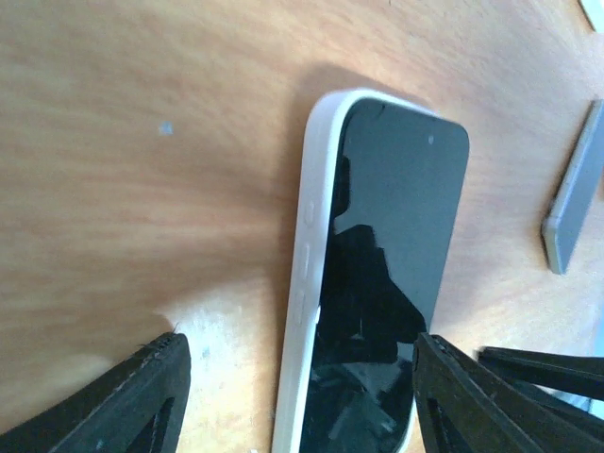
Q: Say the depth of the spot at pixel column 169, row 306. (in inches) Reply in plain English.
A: That's 3.7 inches.
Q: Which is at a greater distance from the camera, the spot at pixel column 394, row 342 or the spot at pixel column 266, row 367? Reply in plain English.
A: The spot at pixel column 394, row 342 lies farther out.
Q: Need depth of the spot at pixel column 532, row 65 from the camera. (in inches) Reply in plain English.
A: 8.5 inches from the camera.
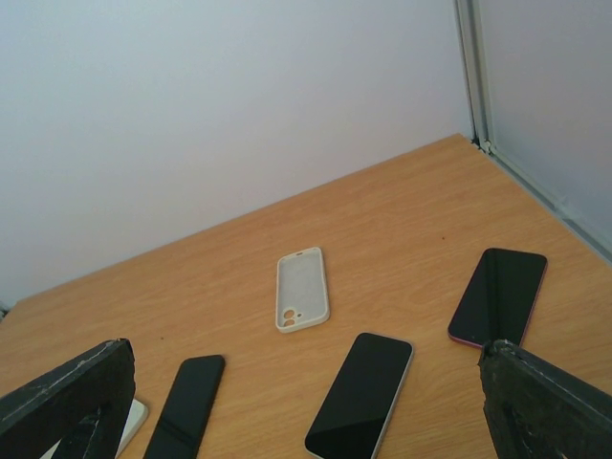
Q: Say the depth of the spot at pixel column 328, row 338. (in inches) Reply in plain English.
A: That's 18.5 inches.
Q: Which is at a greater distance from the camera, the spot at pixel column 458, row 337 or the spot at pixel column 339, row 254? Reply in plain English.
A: The spot at pixel column 339, row 254 lies farther out.
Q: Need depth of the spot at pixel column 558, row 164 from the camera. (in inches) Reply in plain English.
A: 20.0 inches from the camera.
